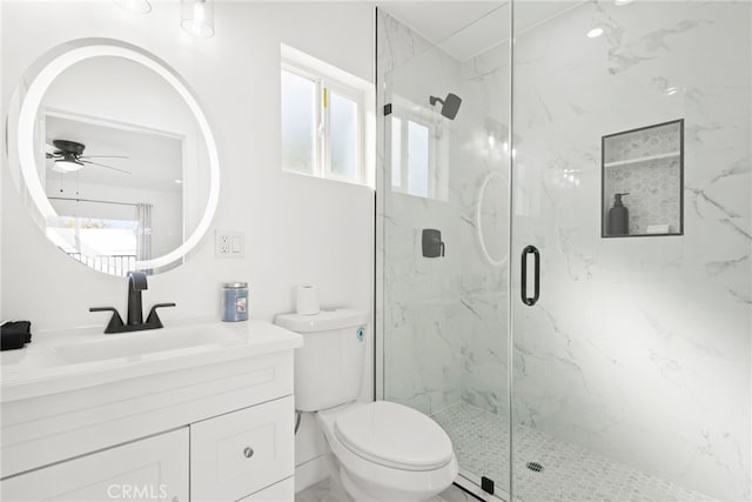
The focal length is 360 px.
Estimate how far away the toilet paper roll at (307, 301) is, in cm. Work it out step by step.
Opposite edges: (307, 284), (307, 315)
Physical span ≈ 12.7 cm
Span in pixels = 315 - 284 = 31 px
Distance from the camera = focal length * physical span / span in pixels = 360 * 12.7 / 31 = 147.5 cm
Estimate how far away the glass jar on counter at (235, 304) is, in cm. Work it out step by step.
Opposite edges: (235, 281), (235, 322)
Physical span ≈ 14.6 cm
Span in pixels = 322 - 281 = 41 px
Distance from the camera = focal length * physical span / span in pixels = 360 * 14.6 / 41 = 128.2 cm
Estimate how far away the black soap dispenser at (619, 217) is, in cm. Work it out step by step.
Opposite edges: (618, 193), (618, 236)
Physical span ≈ 16.4 cm
Span in pixels = 236 - 193 = 43 px
Distance from the camera = focal length * physical span / span in pixels = 360 * 16.4 / 43 = 137.3 cm
